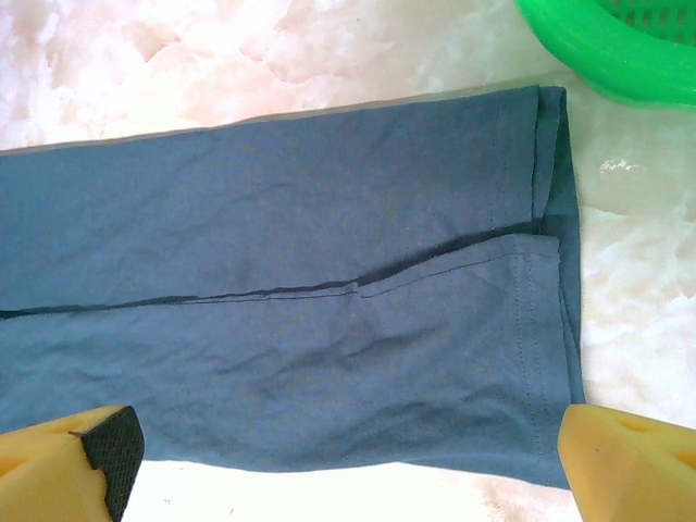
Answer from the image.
Operator: How distant is the fabric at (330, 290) from the gripper fingertips (cm)? Leave out the unit.
Robot: 15.1
